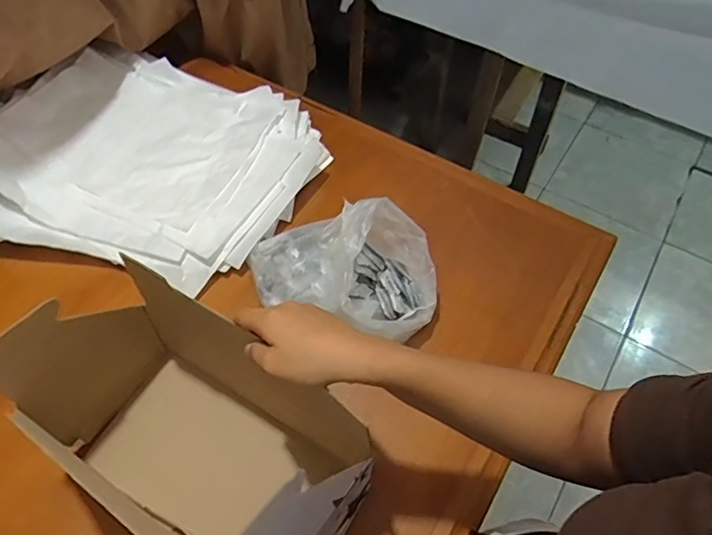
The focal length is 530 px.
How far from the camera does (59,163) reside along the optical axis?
0.76 meters

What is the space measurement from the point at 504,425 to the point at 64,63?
2.637ft

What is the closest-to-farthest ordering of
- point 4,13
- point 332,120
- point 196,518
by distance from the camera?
point 196,518, point 4,13, point 332,120

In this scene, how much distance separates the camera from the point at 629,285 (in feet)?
4.97

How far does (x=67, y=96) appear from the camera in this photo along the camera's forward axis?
813 millimetres

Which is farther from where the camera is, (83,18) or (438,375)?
(83,18)

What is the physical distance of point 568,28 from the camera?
35.24 inches

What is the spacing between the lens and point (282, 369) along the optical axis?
1.320ft

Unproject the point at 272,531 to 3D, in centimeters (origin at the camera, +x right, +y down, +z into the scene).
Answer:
(-7.5, 23.6, 47.7)

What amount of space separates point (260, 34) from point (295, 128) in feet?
0.69

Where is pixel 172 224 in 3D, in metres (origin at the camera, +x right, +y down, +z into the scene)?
(-0.242, -0.056, 0.703)

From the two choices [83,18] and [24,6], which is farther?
[83,18]

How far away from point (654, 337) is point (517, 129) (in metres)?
0.69

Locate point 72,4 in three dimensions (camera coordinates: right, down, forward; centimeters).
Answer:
(-38.9, -36.0, 73.0)

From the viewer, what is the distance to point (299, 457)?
1.804 feet

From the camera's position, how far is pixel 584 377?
4.791 ft

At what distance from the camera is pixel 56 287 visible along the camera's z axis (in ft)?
2.22

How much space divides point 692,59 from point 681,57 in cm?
1.5

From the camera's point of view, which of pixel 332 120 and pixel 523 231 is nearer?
pixel 523 231

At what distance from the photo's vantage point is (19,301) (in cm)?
66.6

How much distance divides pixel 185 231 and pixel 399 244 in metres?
0.28

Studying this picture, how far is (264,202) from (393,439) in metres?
0.36

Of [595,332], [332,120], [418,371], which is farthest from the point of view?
[595,332]
